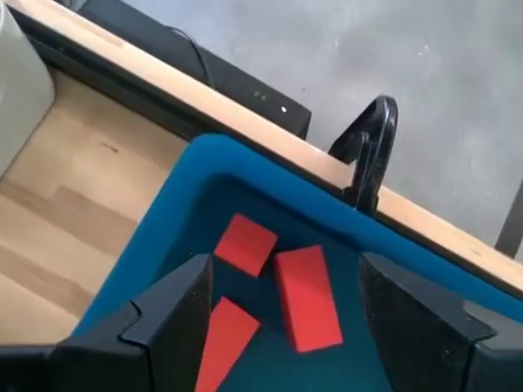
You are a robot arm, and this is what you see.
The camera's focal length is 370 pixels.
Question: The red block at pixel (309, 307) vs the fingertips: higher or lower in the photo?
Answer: Lower.

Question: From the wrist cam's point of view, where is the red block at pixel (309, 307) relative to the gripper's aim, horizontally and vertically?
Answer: 2.3 centimetres right, then 8.3 centimetres down.

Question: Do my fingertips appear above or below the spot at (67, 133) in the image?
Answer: Below.

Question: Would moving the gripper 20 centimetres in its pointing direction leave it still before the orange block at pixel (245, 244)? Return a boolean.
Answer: False

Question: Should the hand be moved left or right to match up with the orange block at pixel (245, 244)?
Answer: Left.

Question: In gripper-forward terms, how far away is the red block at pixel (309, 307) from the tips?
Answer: 9.5 centimetres.

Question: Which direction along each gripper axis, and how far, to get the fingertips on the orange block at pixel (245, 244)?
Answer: 1.7 centimetres left, then 5.0 centimetres down, then 11.4 centimetres forward.

